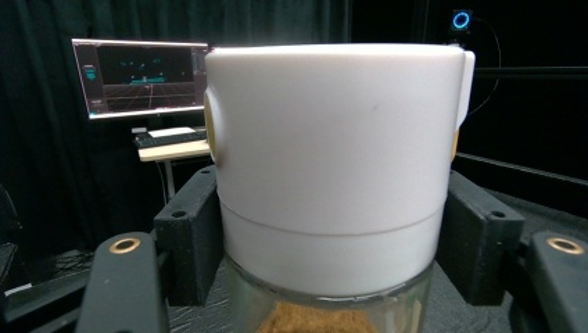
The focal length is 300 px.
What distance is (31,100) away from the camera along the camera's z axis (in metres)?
1.332

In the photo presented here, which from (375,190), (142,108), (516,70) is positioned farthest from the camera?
(142,108)

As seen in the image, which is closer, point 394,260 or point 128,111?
point 394,260

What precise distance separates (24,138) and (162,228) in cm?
174.9

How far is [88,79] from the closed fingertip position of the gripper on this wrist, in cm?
142.0

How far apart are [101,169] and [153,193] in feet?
0.891

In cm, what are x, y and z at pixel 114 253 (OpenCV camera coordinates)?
(-3.9, 1.9, 6.5)

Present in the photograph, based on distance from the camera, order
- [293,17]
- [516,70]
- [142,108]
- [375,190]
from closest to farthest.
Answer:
1. [375,190]
2. [516,70]
3. [142,108]
4. [293,17]

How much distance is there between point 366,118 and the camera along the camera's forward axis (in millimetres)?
55

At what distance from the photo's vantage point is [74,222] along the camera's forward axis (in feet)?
5.007

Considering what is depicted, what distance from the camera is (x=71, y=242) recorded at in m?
1.550

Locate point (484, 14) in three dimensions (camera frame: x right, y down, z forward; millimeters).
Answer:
(718, -575, 1126)

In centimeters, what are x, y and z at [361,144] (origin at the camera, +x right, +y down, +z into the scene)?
(1.3, -0.4, 5.6)

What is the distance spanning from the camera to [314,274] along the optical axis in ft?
0.214

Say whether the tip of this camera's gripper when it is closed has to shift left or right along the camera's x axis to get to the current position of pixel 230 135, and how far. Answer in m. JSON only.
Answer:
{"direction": "left", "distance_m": 0.023}

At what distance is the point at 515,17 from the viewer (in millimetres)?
1048

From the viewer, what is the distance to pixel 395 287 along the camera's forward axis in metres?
0.069

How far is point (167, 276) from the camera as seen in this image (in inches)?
2.73

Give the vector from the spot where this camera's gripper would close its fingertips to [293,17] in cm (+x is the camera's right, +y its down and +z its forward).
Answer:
(-1.5, -94.2, 176.3)

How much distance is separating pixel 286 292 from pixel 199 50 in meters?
1.546

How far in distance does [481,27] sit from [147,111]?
1.427 metres

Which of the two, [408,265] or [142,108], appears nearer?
[408,265]

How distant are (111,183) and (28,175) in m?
0.336

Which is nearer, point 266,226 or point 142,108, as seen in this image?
point 266,226

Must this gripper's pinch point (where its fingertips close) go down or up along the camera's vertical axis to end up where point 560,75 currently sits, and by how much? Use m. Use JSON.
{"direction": "up", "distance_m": 0.271}

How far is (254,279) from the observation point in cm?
7.3
